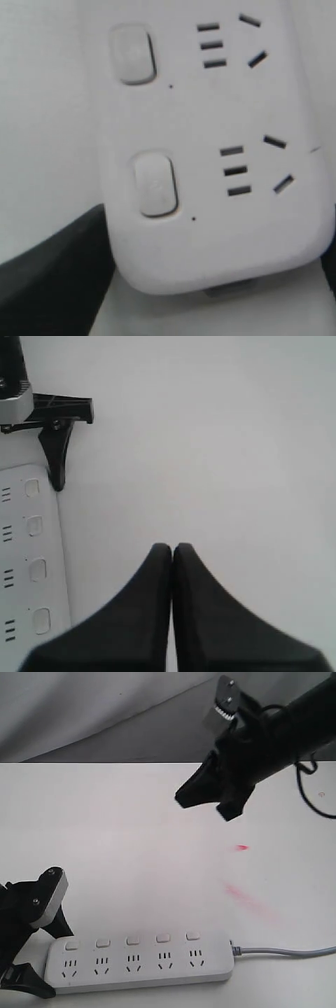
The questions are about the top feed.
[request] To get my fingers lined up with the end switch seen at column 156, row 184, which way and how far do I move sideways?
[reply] Left 0.8 in.
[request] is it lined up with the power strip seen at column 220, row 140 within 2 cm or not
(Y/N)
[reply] N.
